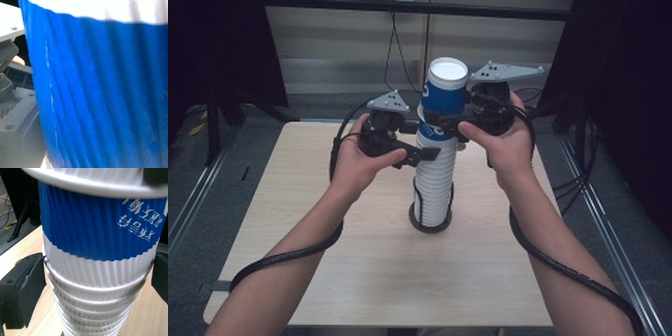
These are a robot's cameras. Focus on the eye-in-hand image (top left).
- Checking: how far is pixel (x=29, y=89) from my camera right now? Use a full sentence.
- Pixel (x=29, y=89) is at a depth of 0.17 m.
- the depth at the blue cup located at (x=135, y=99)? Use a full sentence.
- The camera sees the blue cup located at (x=135, y=99) at a depth of 0.05 m.
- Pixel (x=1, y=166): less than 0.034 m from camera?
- Nope.
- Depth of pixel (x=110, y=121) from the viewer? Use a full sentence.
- In camera coordinates, pixel (x=110, y=121) has a depth of 0.05 m.
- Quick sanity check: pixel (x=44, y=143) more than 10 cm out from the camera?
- Nope.
